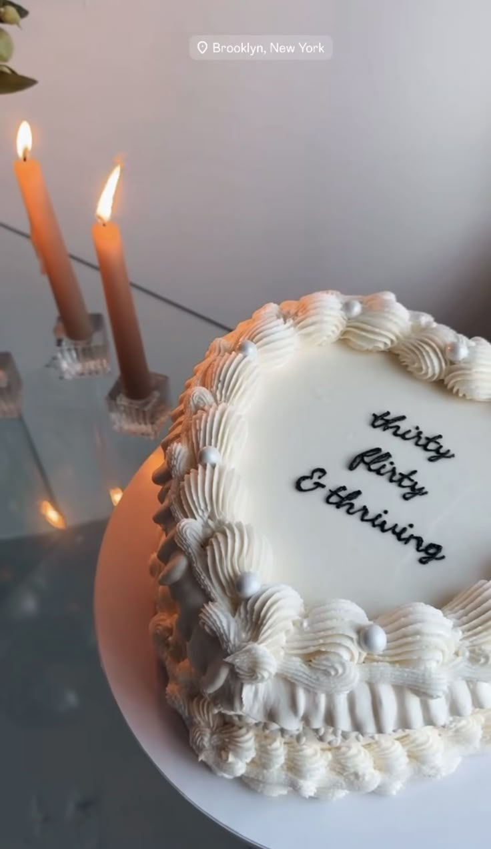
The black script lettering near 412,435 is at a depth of 28.3 inches.
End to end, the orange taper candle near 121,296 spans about 6.4 inches.
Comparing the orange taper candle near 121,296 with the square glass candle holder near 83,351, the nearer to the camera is the orange taper candle.
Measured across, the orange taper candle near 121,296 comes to 0.7 inches.
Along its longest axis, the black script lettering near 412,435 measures 2.2 inches.
